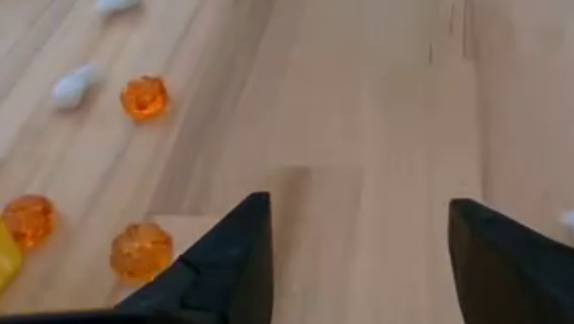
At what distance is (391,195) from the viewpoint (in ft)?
0.691

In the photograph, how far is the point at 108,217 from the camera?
0.784 ft

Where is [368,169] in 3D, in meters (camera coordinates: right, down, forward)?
(0.034, 0.003, 0.222)

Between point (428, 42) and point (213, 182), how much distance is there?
12.7cm

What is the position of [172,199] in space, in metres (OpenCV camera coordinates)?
(-0.049, 0.016, 0.237)

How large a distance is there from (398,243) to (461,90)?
3.33 inches

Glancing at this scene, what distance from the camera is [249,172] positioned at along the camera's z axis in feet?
0.774

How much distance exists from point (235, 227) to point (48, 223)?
0.179 metres

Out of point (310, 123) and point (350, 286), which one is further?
point (310, 123)

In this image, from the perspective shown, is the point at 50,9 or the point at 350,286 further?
the point at 50,9

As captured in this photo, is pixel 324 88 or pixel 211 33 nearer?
pixel 324 88

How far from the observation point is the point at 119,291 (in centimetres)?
21.3

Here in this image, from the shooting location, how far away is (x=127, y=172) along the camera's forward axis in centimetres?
25.3

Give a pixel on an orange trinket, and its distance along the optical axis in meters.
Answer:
(142, 250), 0.209 meters

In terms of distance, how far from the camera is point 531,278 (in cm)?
7.4

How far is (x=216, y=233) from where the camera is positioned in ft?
0.282

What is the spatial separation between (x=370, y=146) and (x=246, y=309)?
0.528ft

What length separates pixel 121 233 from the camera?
0.704 feet
